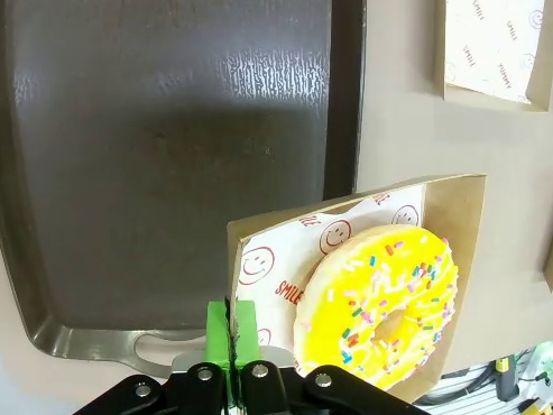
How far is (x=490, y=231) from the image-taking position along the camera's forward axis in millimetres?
395

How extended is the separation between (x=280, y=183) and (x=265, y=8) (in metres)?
0.138

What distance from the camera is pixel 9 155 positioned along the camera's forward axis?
0.276 meters

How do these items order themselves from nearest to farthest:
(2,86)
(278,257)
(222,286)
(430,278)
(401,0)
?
(278,257), (430,278), (2,86), (401,0), (222,286)

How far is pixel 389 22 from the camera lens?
0.299 meters

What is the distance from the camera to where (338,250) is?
165 millimetres

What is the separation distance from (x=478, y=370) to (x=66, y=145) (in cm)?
80.6

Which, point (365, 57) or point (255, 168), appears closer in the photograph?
point (365, 57)

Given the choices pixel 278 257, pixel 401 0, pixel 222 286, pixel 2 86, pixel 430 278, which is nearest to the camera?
pixel 278 257

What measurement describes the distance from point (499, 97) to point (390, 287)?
266mm

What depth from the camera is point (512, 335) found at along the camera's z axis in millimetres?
475

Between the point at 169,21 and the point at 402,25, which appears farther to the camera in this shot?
the point at 402,25

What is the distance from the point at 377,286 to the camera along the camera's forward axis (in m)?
0.167

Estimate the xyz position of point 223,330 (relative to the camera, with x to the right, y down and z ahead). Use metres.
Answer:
(-0.016, 0.039, 0.126)

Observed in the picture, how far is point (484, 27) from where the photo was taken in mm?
309

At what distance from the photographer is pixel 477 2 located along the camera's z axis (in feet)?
0.984

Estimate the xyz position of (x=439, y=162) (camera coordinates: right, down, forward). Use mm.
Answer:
(150, -41, 353)

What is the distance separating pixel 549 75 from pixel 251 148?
286 mm

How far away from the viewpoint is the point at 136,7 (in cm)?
25.8

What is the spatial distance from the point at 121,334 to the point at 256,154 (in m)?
0.213

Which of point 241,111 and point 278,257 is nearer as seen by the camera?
point 278,257

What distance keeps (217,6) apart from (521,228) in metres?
0.386

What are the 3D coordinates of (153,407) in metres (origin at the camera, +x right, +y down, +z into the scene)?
(-0.029, 0.049, 0.087)
